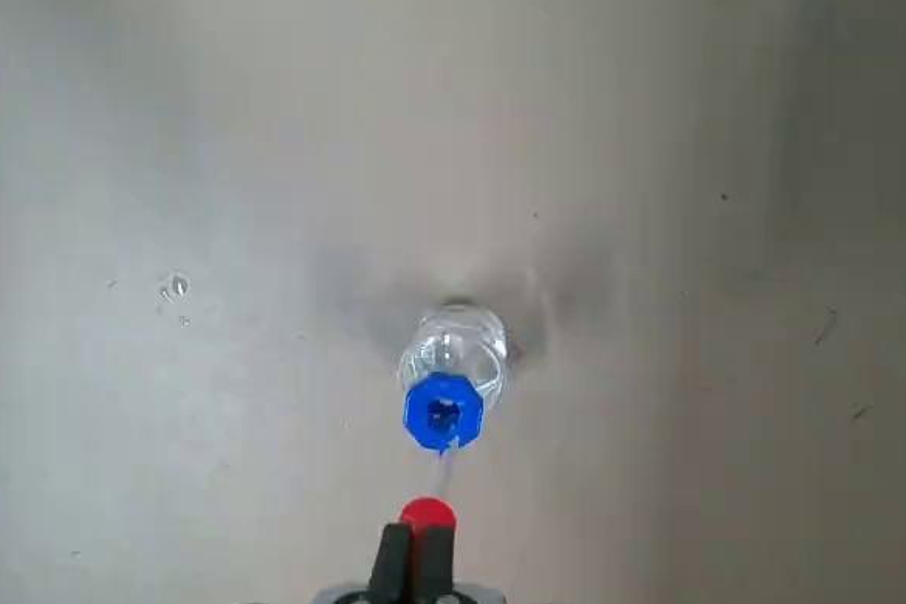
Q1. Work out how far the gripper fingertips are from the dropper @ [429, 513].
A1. approx. 0.4 inches

